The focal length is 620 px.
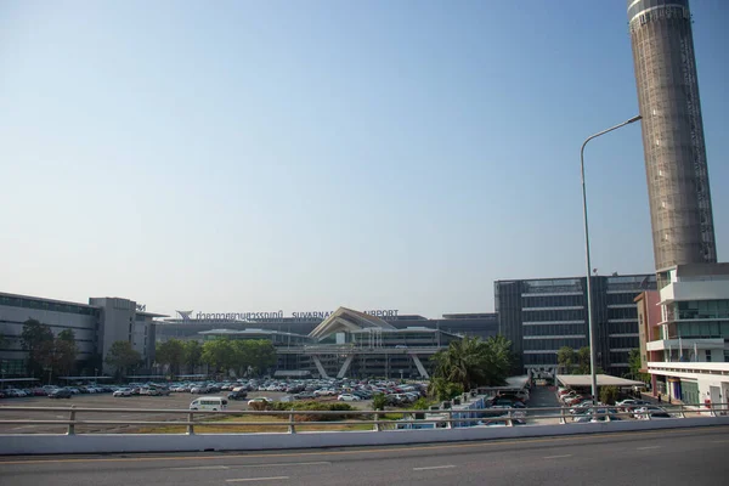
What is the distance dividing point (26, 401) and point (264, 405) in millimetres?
31915

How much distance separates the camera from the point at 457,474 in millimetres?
13734

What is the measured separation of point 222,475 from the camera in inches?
497

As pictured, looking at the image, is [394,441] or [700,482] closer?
[700,482]

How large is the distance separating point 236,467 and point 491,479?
18.4 ft

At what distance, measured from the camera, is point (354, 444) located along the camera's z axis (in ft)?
62.0

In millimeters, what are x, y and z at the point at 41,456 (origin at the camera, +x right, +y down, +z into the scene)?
(-7370, 4872, 14148)

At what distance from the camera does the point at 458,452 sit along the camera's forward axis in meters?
17.9

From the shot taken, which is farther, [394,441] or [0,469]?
[394,441]

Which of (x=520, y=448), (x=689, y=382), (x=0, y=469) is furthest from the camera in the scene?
(x=689, y=382)

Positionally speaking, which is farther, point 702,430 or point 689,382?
point 689,382

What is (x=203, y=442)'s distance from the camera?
1642 cm

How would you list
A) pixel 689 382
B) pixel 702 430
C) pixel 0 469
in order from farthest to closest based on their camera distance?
pixel 689 382 → pixel 702 430 → pixel 0 469

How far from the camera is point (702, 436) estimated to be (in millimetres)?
23859

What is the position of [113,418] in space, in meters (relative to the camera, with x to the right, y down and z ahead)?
(-20.50, 14.34, 50.59)

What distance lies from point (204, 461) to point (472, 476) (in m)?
6.18

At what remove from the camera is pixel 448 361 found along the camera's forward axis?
202ft

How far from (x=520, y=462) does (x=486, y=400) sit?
3932cm

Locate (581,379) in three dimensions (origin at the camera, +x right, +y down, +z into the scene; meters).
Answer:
(26.42, 16.65, 75.44)

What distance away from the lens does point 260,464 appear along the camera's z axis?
14.3m

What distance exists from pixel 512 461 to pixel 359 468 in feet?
14.4

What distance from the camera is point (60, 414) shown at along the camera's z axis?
47875 millimetres

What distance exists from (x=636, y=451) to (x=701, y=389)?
160 ft
